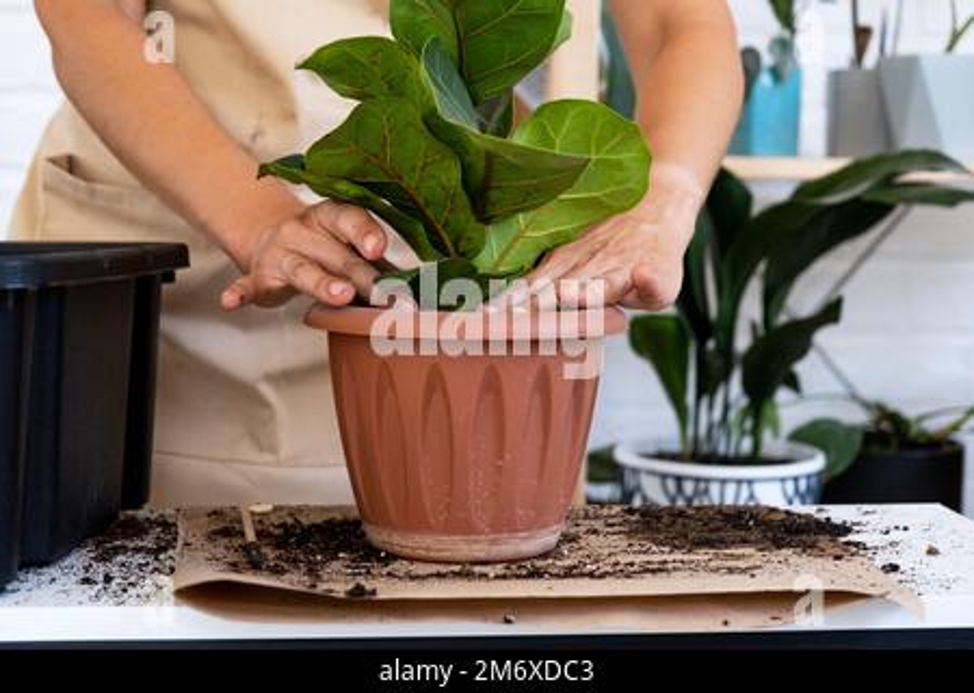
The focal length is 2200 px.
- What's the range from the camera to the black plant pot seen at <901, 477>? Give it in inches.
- 104 inches.
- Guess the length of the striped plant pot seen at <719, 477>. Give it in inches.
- 8 inches.
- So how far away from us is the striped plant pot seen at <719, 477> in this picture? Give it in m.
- 2.36 metres.
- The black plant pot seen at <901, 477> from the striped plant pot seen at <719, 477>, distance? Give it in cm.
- 38 centimetres.
